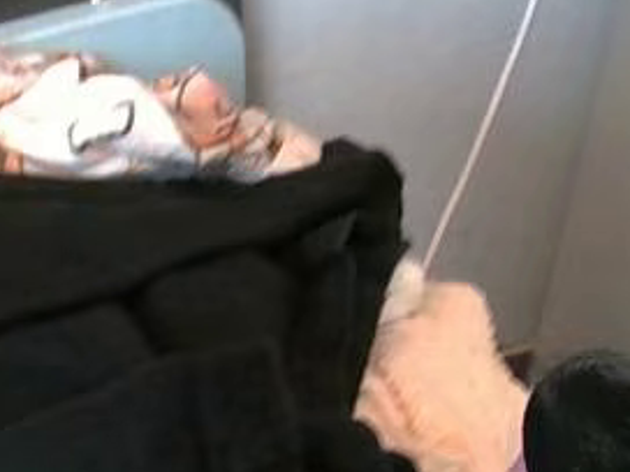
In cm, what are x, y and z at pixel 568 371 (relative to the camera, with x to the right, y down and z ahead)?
(2.6, 1.4, 9.9)

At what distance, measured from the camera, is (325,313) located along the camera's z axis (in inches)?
10.94

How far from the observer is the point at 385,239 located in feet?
1.080

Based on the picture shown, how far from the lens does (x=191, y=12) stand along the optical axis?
51.6 centimetres

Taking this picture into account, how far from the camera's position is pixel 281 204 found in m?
0.314

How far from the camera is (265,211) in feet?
1.007

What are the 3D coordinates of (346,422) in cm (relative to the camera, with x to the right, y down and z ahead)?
(0.7, 4.5, 22.4)

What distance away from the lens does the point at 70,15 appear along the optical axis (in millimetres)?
482

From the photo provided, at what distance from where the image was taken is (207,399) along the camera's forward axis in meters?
0.206

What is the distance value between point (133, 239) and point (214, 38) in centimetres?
28.1

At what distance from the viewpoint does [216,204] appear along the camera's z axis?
30.5 cm

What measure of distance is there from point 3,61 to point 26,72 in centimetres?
1.4

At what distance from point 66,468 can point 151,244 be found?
9.2 centimetres

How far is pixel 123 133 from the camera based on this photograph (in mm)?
330

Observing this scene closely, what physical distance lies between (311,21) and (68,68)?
594 mm

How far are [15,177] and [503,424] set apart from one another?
17.5 cm

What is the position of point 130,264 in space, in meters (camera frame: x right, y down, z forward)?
(-0.053, 0.008, 0.266)

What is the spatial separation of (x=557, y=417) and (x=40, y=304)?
176 millimetres
